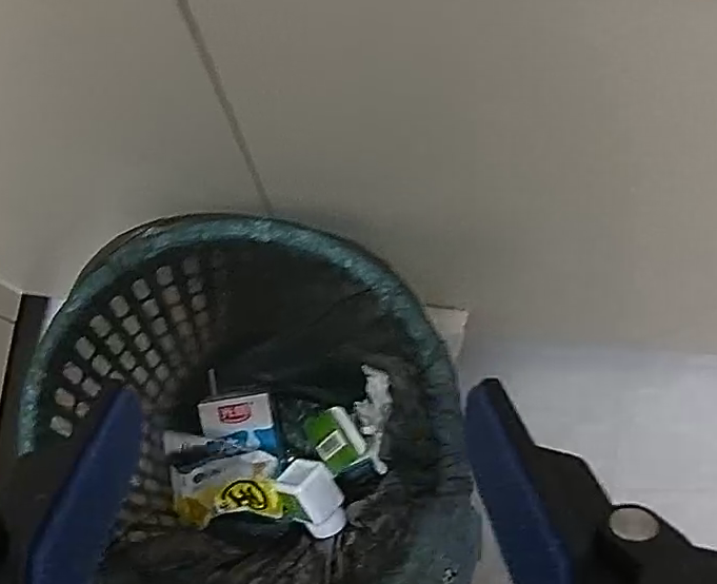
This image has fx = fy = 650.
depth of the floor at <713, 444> The camera is 83.0 cm from the floor at <713, 444>.
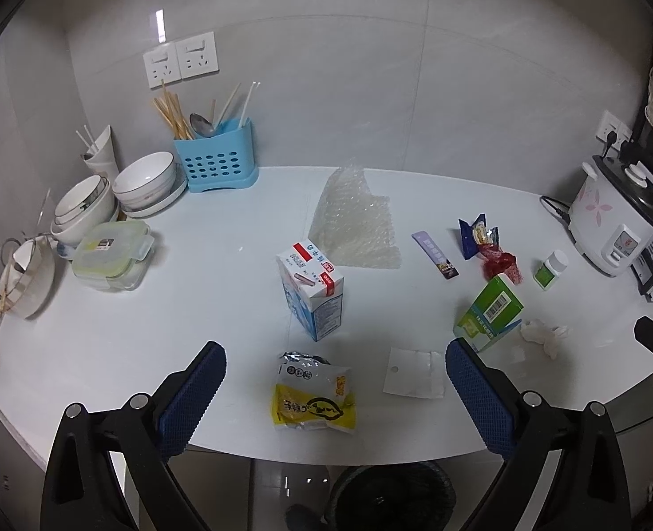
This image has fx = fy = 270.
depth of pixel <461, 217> The camera is 48.6 cm from pixel <461, 217>.
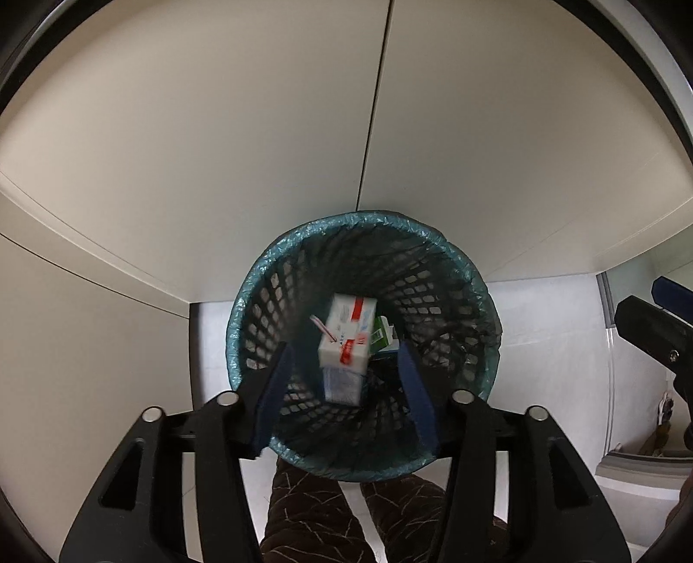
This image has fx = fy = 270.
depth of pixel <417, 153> The camera is 20.2 cm from pixel <417, 153>.
